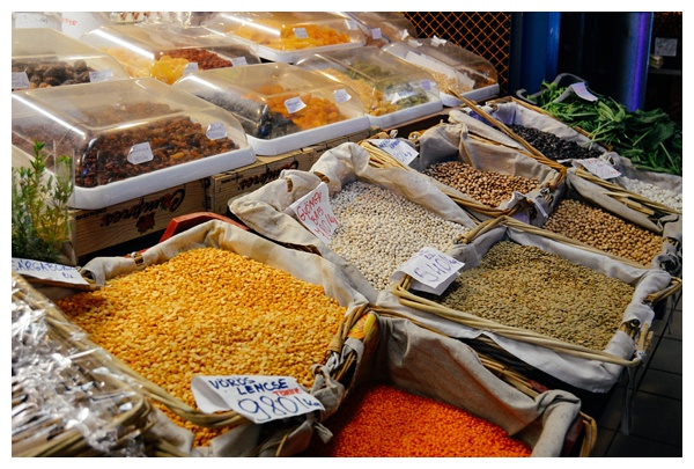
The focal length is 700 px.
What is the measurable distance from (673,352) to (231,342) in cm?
149

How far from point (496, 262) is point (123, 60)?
211cm

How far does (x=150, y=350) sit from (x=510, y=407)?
803 mm

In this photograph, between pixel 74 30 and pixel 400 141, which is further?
pixel 74 30

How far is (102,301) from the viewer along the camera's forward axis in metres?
1.68

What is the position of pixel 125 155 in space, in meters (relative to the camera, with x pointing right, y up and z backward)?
(-0.70, 0.25, -2.21)

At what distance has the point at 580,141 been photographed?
333 centimetres

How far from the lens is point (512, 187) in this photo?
2703 mm

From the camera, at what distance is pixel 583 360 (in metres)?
1.63

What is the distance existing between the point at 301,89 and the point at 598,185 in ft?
4.24

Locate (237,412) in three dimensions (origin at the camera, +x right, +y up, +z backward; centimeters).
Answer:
(-20, -33, -130)

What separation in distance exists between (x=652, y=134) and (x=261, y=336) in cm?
250

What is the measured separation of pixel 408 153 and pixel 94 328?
1450 millimetres

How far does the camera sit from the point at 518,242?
2342 mm

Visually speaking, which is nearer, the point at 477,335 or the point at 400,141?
the point at 477,335

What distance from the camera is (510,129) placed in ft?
10.8

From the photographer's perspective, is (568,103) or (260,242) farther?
(568,103)

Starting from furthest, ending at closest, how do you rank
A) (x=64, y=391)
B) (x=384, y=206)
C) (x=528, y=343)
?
1. (x=384, y=206)
2. (x=528, y=343)
3. (x=64, y=391)

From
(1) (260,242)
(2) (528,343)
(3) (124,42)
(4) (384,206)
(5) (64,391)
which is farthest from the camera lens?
(3) (124,42)

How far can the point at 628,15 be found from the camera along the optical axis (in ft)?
14.0

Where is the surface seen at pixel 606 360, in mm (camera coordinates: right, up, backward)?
(599, -291, -1609)

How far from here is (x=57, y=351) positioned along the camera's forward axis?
1337 millimetres

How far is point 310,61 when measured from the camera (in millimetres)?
3588
